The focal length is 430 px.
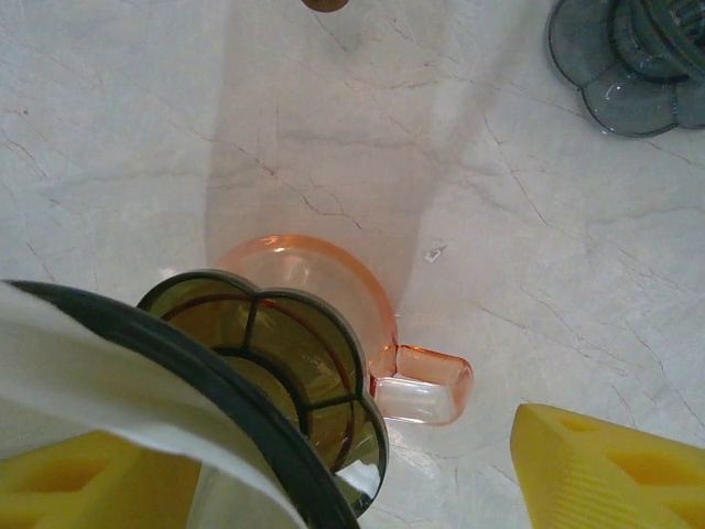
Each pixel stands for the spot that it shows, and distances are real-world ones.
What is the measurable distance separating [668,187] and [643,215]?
16 mm

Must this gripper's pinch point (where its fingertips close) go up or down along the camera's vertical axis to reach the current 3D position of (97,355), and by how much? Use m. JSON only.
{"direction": "up", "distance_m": 0.023}

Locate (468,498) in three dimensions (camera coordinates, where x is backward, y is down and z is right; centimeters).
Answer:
(-22.3, 12.1, 6.3)

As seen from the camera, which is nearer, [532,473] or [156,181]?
[532,473]

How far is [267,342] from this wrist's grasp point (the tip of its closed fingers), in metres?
0.046

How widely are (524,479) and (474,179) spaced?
146 mm

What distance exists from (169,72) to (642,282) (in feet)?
0.821

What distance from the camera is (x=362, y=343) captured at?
0.214 m

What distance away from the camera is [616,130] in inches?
7.33

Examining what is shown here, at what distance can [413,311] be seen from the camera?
0.214 meters

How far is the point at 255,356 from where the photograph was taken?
13.0cm

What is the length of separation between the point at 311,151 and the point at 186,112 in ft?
0.216

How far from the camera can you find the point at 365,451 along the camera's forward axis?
128 millimetres

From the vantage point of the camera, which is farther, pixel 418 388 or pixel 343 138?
pixel 343 138

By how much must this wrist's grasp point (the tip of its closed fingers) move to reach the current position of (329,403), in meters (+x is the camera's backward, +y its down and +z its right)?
(-0.035, 0.006, -0.007)

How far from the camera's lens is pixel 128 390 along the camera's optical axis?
0.197 ft

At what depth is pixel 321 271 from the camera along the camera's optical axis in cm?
21.5

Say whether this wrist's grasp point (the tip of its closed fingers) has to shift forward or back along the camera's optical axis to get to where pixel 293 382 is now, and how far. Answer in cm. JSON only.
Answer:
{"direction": "forward", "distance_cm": 3.6}

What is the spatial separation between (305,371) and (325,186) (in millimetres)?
109

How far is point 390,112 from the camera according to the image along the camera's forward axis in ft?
0.671

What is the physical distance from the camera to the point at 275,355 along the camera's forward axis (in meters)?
0.129

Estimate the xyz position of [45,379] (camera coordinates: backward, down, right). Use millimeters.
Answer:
(-61, 16, -43)

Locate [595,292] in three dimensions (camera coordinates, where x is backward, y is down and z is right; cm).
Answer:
(-20.4, 1.3, 11.8)

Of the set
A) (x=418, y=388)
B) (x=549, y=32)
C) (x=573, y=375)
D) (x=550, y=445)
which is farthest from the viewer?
(x=573, y=375)

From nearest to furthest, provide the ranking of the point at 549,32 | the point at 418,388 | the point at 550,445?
the point at 550,445, the point at 418,388, the point at 549,32

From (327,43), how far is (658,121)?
150 mm

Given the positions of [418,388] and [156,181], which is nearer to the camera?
[418,388]
